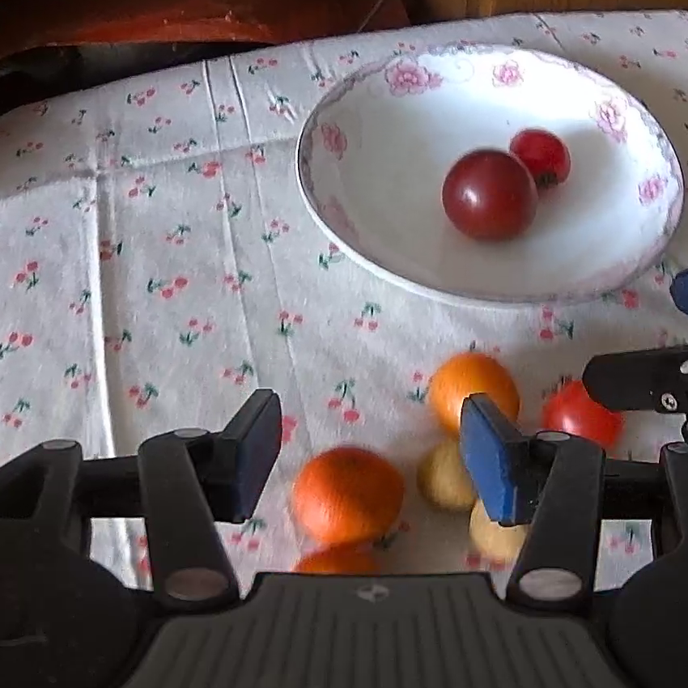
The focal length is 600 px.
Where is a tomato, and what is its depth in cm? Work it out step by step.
Pixel: (490, 197)
Edges: (442, 195), (537, 195)
Size in the image = 537 - 442 = 95 px
Actual size ~ 4.1 cm
Distance from the camera = focal length * actual size / size in the image = 600 * 4.1 / 95 = 25.9 cm
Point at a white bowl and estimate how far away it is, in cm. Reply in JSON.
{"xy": [378, 146], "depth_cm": 30.9}
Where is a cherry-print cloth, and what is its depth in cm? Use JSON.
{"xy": [117, 263], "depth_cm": 27.4}
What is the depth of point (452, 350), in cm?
24.5
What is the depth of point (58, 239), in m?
0.284
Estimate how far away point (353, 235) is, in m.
0.258
